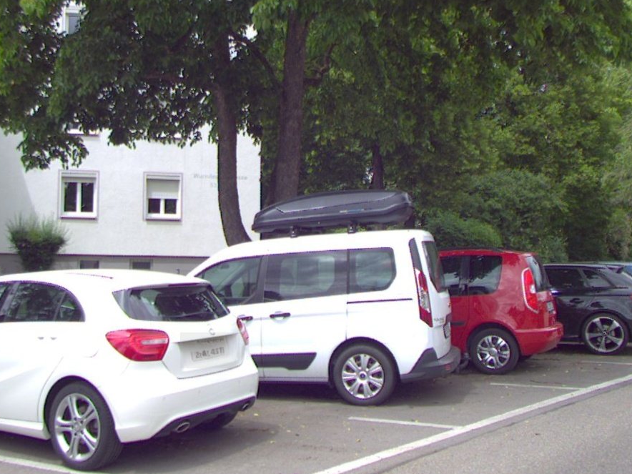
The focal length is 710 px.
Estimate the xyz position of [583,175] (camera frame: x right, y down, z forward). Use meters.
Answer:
(12.06, -2.72, 34.53)

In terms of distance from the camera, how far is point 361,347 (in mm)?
7509

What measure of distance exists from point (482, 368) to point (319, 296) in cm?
320

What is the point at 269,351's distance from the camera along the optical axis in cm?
775

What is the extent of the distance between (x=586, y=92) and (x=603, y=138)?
121 inches

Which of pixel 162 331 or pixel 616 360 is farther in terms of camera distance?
pixel 616 360

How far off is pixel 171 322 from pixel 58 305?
1.01 m

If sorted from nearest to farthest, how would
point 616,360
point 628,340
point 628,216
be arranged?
point 616,360 → point 628,340 → point 628,216

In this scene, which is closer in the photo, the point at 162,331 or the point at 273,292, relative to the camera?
the point at 162,331

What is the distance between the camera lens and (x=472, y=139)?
24765mm

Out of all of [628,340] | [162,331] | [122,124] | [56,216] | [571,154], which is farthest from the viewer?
[571,154]

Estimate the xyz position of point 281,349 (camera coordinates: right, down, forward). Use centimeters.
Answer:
(-39, 118, 775)

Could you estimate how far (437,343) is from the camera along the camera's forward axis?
24.6 ft

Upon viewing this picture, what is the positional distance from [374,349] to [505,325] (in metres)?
2.97

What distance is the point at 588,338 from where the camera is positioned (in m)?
11.8

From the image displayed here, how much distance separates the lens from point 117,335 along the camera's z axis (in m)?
4.98

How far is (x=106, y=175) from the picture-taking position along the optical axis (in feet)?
73.9

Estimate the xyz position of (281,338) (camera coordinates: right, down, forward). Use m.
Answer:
(-0.39, 1.07, 7.77)

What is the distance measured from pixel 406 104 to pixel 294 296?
9.16m

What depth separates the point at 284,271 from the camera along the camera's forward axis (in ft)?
26.1

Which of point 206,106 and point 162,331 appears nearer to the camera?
point 162,331

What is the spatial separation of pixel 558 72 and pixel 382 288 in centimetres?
3130

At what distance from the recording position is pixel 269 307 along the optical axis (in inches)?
308
